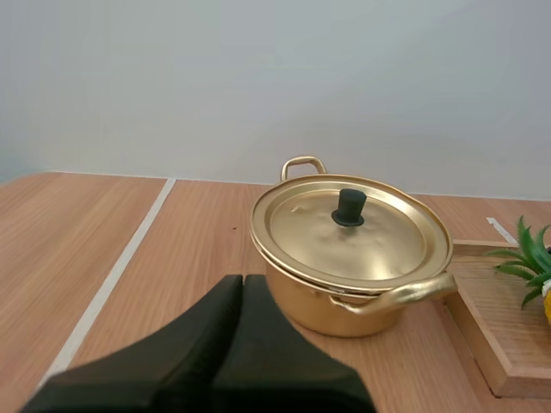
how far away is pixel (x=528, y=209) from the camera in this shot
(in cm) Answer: 48.5
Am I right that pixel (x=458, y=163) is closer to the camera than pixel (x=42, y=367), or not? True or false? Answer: False
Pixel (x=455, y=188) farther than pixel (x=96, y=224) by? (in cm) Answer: 11.2
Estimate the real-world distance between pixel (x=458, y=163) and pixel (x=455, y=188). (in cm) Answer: 4.1
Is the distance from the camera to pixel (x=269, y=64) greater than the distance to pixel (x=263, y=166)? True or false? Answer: False
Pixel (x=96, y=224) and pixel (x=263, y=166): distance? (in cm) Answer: 22.7
